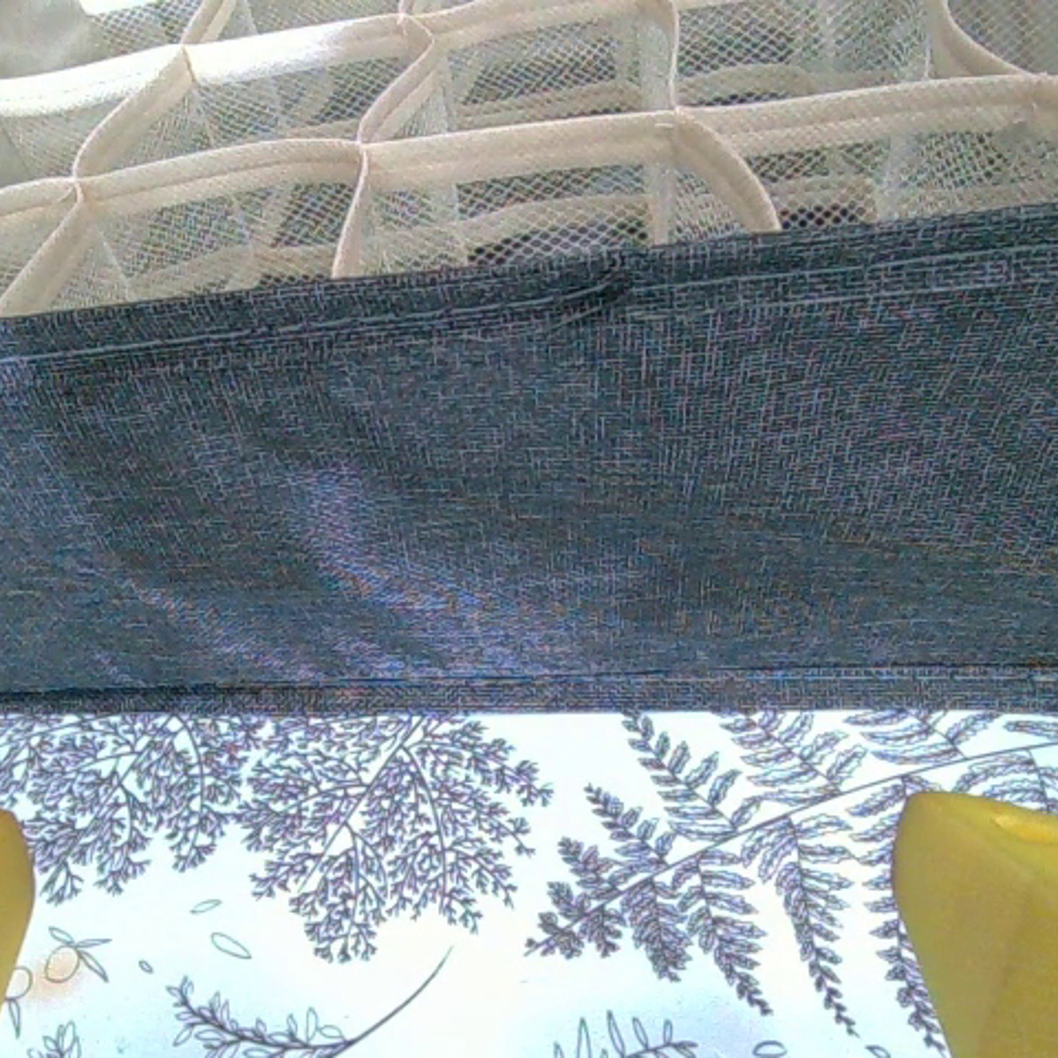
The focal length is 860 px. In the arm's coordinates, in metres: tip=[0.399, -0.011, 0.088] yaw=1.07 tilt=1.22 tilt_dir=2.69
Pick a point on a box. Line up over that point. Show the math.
Box: pixel (430, 463)
Spot straight below the gripper: (512, 1020)
Gap right in the picture ~ -0.002 m
Gap up in the picture ~ 0.053 m
Picture right, in the arm's axes = (cos(yaw), sin(yaw)) = (cos(1.07), sin(1.07)) = (0.480, 0.877)
Picture up, in the arm's axes = (-sin(yaw), cos(yaw)) = (-0.877, 0.480)
Move = gap right * picture right + gap up * picture up = -0.002 * (0.480, 0.877) + 0.053 * (-0.877, 0.480) = (-0.047, 0.024) m
Target = tip + move = (0.399, -0.011) + (-0.047, 0.024) = (0.352, 0.013) m
Length of the move = sqrt((-0.047)**2 + 0.024**2) = 0.053 m
Already lined up (within 0.02 m)? 0.053 >= 0.02, so no
